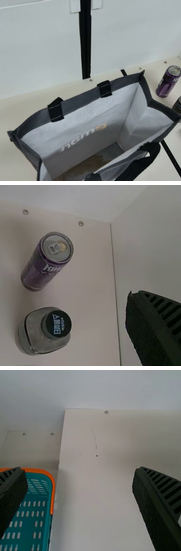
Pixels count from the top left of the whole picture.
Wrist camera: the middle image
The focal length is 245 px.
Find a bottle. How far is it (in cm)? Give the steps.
Position in the image: (33, 338)
Endpoints: (44, 308), (44, 353)
Apparent span = 353 − 308 = 45 px
True span ≈ 6.7 cm
Distance from the camera = focal length × true span ÷ apparent span = 245 × 6.7 ÷ 45 = 36.5 cm
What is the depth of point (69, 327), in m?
0.333
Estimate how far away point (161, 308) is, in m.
0.096
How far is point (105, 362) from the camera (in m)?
0.511
